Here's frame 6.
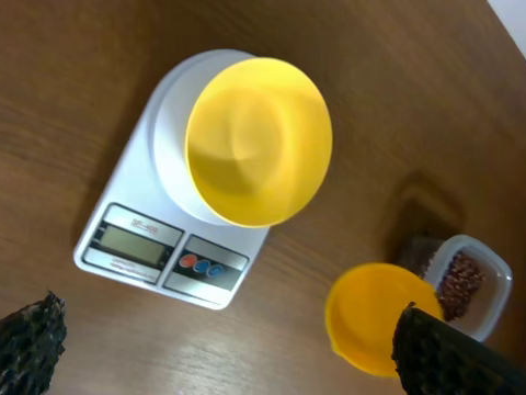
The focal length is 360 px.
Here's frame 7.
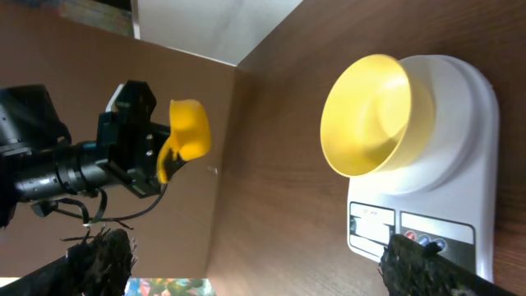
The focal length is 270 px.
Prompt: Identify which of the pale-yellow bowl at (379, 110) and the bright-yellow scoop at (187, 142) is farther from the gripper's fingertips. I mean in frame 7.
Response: pale-yellow bowl

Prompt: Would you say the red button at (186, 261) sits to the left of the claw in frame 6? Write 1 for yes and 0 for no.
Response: 1

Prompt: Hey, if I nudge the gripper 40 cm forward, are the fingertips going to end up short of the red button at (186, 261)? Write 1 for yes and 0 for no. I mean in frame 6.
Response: 0

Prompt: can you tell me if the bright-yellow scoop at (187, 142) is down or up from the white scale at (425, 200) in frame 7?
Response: up

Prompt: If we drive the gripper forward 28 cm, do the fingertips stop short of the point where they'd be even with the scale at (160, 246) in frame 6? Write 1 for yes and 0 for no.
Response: 0

